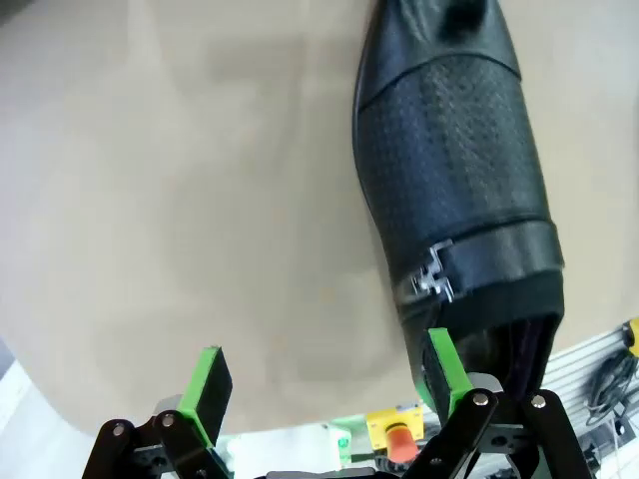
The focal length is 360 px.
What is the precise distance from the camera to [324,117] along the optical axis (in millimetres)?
188

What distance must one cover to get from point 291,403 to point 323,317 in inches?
3.61

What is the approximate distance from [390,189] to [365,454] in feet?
1.481

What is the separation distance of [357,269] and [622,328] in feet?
1.934

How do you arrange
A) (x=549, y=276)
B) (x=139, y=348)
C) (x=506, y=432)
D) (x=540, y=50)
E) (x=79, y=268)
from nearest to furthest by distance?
(x=506, y=432) → (x=549, y=276) → (x=540, y=50) → (x=79, y=268) → (x=139, y=348)

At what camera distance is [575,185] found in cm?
21.5

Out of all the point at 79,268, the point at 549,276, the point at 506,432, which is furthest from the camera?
the point at 79,268

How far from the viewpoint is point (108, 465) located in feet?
0.237

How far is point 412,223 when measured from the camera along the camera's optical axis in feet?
0.519

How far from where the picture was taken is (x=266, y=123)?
0.187 metres

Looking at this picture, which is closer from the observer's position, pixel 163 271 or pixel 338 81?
pixel 338 81

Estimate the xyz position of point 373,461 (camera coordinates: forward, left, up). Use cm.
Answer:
(47.5, -7.9, -32.5)

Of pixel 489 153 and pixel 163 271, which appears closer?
pixel 489 153

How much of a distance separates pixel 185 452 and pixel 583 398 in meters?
0.779

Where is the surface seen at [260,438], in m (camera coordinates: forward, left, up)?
(0.440, 0.083, -0.262)

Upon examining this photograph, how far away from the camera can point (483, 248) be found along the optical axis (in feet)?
0.459

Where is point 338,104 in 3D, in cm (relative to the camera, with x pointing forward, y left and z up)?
(18.6, -0.9, 7.7)

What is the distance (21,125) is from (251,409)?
0.913 feet

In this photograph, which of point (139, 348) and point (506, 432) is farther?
point (139, 348)

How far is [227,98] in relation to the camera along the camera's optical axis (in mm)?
180

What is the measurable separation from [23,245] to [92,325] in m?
0.082

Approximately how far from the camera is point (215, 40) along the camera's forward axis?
165mm

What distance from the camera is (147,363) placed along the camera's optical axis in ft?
0.824
